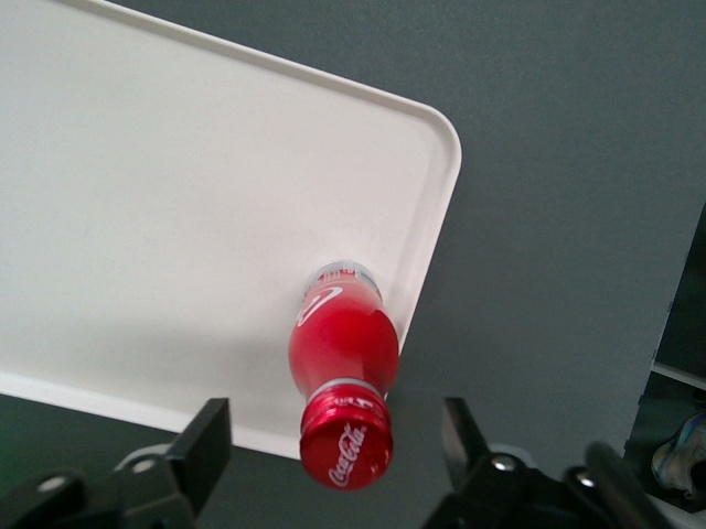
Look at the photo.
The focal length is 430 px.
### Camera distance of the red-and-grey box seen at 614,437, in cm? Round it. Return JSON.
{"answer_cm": null}

### How far does the camera sit from the tray seen at 166,254, in cm? Round it. Return JSON.
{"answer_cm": 28}

